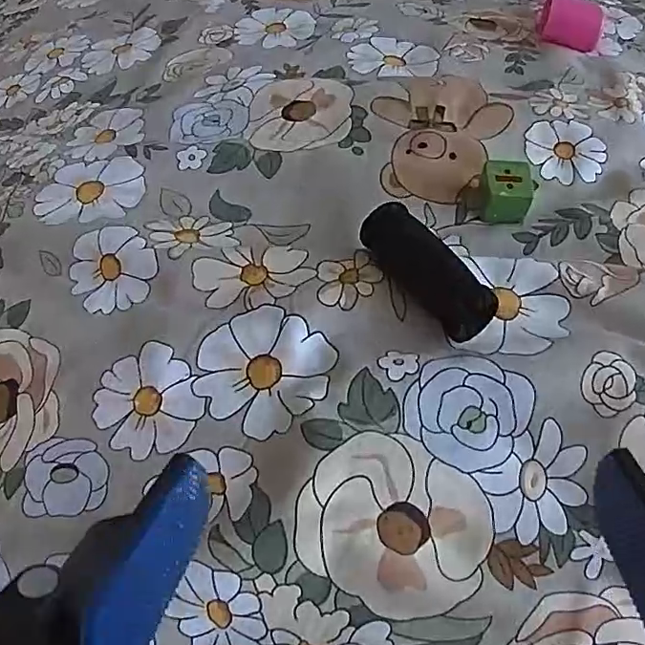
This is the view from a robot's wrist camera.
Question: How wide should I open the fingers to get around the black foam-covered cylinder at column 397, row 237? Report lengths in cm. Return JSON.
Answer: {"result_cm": 3.3}

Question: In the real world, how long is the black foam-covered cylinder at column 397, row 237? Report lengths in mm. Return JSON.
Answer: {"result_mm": 89}

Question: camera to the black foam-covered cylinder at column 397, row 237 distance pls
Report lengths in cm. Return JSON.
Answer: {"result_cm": 31.7}

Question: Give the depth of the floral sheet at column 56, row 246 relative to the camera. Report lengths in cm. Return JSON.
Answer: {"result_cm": 33.1}

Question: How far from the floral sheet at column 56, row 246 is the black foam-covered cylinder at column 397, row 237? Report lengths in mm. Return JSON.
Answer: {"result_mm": 223}

